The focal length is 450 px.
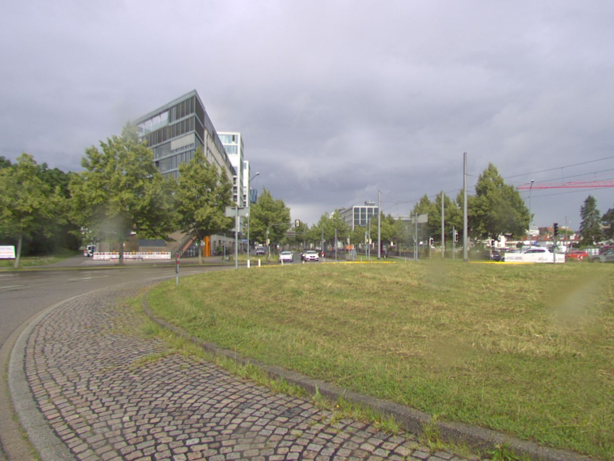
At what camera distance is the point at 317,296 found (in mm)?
10673

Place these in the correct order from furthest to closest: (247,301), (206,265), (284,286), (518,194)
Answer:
(518,194), (206,265), (284,286), (247,301)

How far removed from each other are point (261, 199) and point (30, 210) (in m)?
45.7

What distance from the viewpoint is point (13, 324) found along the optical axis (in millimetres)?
8726

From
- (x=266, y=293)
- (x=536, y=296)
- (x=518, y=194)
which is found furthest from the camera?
(x=518, y=194)

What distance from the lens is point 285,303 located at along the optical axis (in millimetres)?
9489

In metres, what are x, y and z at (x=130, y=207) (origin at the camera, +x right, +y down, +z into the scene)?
(-18.20, -2.28, 46.90)

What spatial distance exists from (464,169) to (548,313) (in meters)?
29.2

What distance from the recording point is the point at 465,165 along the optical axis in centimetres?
3476

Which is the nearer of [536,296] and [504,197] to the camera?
[536,296]

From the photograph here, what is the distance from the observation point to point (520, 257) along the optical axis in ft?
158

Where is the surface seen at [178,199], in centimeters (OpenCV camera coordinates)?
(-1330, -311, 4706)

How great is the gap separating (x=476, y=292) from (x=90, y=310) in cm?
886

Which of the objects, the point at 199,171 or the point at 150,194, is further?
the point at 199,171

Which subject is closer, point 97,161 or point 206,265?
point 97,161

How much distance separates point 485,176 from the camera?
69.9m

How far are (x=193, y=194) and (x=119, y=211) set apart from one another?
894 cm

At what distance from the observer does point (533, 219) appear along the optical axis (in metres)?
65.3

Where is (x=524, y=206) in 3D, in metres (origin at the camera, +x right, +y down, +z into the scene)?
(33.39, -3.62, 67.12)

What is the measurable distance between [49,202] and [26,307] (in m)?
28.4

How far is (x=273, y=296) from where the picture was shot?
1056 cm

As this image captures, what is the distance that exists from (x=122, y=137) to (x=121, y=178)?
5225 millimetres

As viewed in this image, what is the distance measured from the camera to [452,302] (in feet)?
29.4
